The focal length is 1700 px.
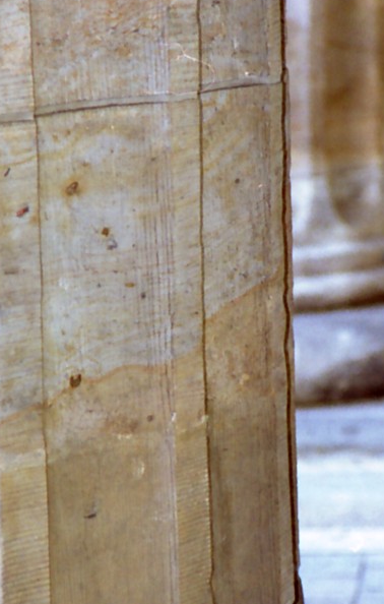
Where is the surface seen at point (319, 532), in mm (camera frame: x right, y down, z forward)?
(380, 685, 5058)

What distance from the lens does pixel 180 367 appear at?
2391mm

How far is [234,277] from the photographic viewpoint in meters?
2.47

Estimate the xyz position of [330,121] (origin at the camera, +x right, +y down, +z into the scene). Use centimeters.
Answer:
(50, -65, 618)

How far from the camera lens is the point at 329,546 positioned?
4909 millimetres

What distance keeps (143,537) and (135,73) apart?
649mm

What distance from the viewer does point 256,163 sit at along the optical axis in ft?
8.11

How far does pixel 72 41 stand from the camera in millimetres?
2231

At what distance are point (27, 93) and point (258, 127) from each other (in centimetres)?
41

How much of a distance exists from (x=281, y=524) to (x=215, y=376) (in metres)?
0.31

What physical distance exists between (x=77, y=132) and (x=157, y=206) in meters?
0.16

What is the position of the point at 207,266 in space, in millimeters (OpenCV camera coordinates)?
(22, -50, 2415)

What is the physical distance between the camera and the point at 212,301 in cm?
243

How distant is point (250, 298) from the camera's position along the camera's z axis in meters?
2.50

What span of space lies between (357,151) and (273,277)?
12.3 feet

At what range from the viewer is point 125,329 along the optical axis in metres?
2.34

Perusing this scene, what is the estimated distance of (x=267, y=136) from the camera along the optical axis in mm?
2494

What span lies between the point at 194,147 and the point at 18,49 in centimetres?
30
